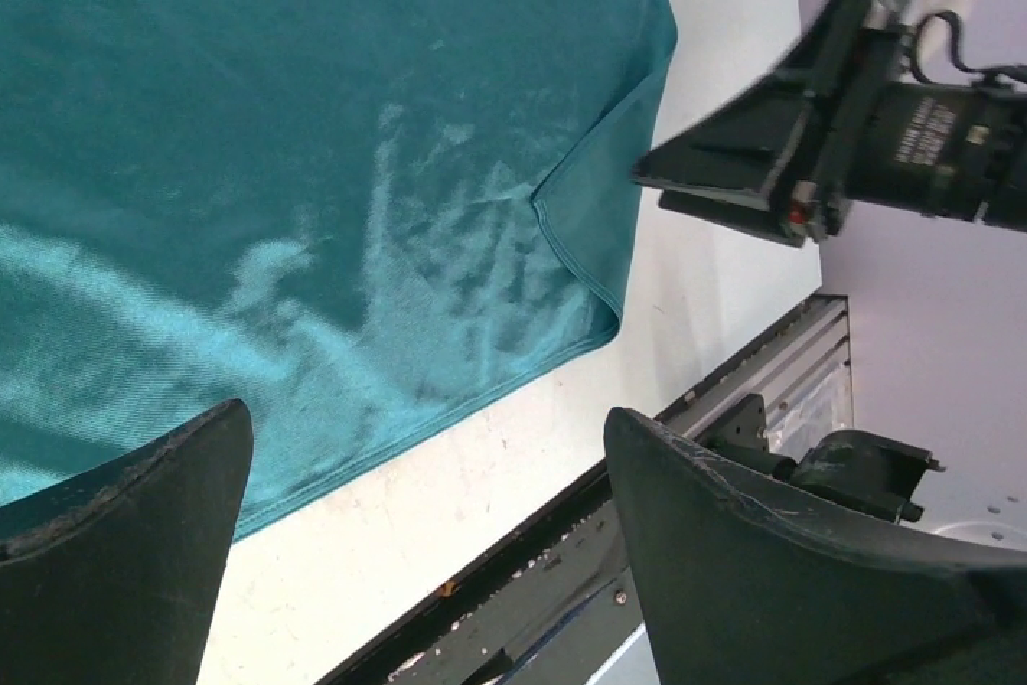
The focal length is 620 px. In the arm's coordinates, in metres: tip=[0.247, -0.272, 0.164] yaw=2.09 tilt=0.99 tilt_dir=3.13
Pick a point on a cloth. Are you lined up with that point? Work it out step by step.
Cloth: at (186, 202)
Going straight down, the gripper lands at: (214, 370)
Offset right in the picture ≈ -0.009 m
Offset up in the picture ≈ 0.072 m
Picture right, in the arm's axes = (cos(yaw), sin(yaw)) = (cos(2.09), sin(2.09)) = (-0.496, 0.868)
Picture up, in the arm's axes = (-sin(yaw), cos(yaw)) = (-0.868, -0.496)
Move = offset right * picture right + offset up * picture up = -0.009 * (-0.496, 0.868) + 0.072 * (-0.868, -0.496) = (-0.058, -0.044) m
Goal = tip + move = (0.247, -0.272) + (-0.058, -0.044) = (0.189, -0.316) m
Length of the move = sqrt((-0.058)^2 + (-0.044)^2) = 0.073 m
Lined up (within 0.02 m)? 0.073 >= 0.02, so no
